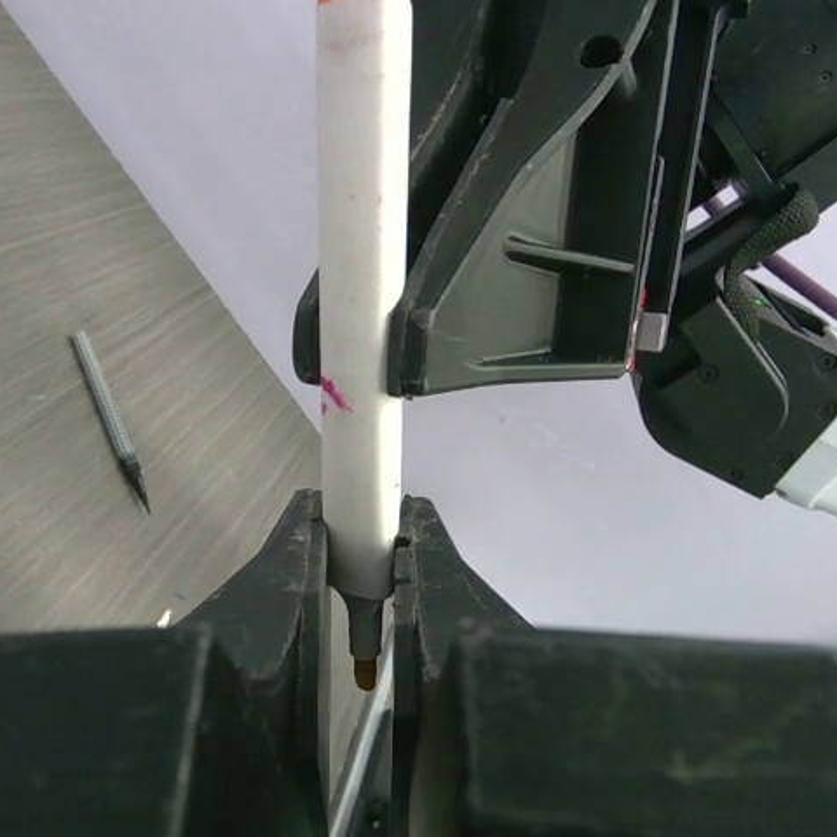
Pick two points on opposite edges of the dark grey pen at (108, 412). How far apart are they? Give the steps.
Physical size ≈ 11.9 cm
Edges: (75, 332), (149, 511)
Size in the image = sqrt((149 - 75)^2 + (511 - 332)^2) = 194 px
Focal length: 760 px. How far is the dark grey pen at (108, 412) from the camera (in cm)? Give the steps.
Depth = focal length * physical size / size in the image = 760 * 11.9 / 194 = 46.6 cm
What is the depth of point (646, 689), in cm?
3.2
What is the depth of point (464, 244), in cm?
11.5
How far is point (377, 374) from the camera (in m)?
0.110
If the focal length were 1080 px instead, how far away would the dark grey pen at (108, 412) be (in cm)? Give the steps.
Depth = focal length * physical size / size in the image = 1080 * 11.9 / 194 = 66.2 cm
